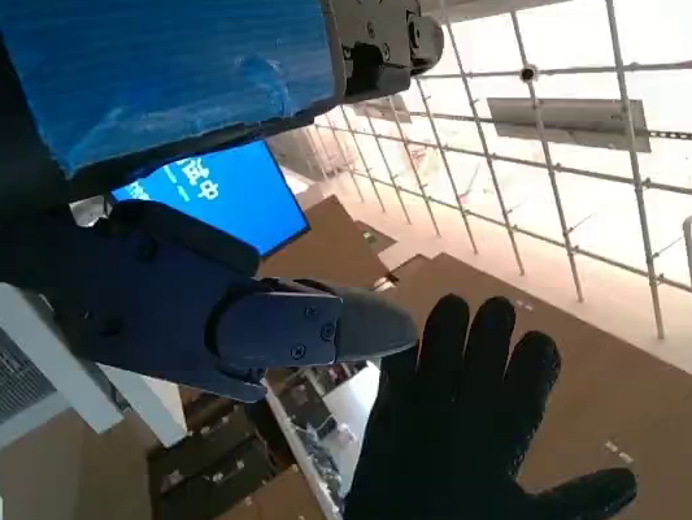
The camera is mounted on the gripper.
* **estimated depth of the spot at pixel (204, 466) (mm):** 2573
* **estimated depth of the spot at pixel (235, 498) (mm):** 2382
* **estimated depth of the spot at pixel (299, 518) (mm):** 2244
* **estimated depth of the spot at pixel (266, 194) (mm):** 1151
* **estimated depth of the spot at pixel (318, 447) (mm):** 2835
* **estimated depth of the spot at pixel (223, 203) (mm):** 1103
